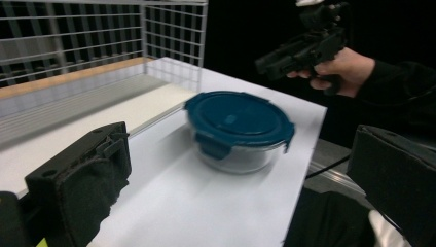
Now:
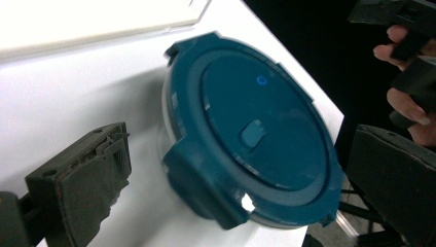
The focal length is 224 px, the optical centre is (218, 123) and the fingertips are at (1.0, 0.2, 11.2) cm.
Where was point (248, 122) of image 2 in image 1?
[226, 116]
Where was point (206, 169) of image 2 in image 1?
[209, 133]
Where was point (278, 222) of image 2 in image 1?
[255, 144]
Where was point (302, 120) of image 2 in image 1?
[259, 107]
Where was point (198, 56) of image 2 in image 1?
[198, 102]
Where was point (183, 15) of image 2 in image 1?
[188, 95]
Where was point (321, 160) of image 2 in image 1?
[276, 118]
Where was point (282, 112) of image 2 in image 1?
[246, 108]
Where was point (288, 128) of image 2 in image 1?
[250, 112]
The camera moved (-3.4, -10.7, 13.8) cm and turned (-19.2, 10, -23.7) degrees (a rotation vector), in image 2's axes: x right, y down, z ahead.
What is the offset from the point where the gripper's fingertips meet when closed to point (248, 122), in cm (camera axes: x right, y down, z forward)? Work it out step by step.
Match in image 1: (226, 116)
Lens distortion: small
With the camera's turn undone = (226, 116) rotated by (19.2, -10, 23.7) degrees = (205, 35)
Shift in y = 35 - 122 = -87 px
Pixels from centre = 35 - 123 = -88 px
Depth = (focal length * move down - pixels from centre * move ahead) / shift = (224 * (-10.7) - (-88) * 13.8) / (-87) = (-2396.8 - (-1214.4)) / (-87) = -1182.4 / (-87) = 13.6 cm
Right of the camera = (x - centre x) * depth / focal length = (248 - 218) * 13.6 / 224 = 1.8 cm
Down from the camera = (y - centre y) * depth / focal length = (122 - 123) * 13.6 / 224 = -0.1 cm
Offset = (right, down, depth) - fingertips = (1.8, -0.1, 13.6) - (1.0, 0.2, 11.2) = (0.8, -0.3, 2.4) cm
Is that point where the fingertips would close? no
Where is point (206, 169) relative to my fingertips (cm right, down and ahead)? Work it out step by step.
Match in image 1: (209, 133)
Lens distortion: small
With the camera's turn undone = (209, 133) rotated by (19.2, -10, 23.7) degrees = (181, 44)
Shift in y = 44 - 169 = -125 px
Pixels from centre = 44 - 123 = -79 px
Depth = (focal length * move down - pixels from centre * move ahead) / shift = (224 * (-10.7) - (-79) * 13.8) / (-125) = (-2396.8 - (-1090.2)) / (-125) = -1306.6 / (-125) = 10.5 cm
Right of the camera = (x - centre x) * depth / focal length = (206 - 218) * 10.5 / 224 = -0.6 cm
Down from the camera = (y - centre y) * depth / focal length = (169 - 123) * 10.5 / 224 = 2.2 cm
Offset = (right, down, depth) - fingertips = (-0.6, 2.2, 10.5) - (1.0, 0.2, 11.2) = (-1.6, 2.0, -0.7) cm
Is that point where the fingertips would close? maybe
